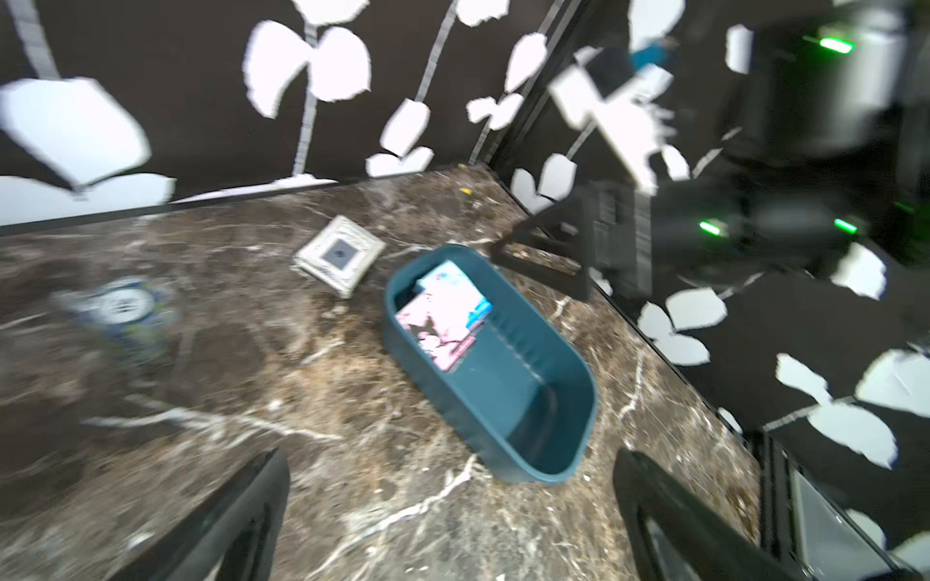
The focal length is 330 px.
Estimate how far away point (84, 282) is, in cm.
26.7
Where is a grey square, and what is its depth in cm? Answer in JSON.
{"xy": [340, 252], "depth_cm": 37.9}
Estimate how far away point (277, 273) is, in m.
0.35
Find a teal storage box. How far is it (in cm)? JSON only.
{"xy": [515, 396], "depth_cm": 39.5}
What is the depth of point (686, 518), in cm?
7.1
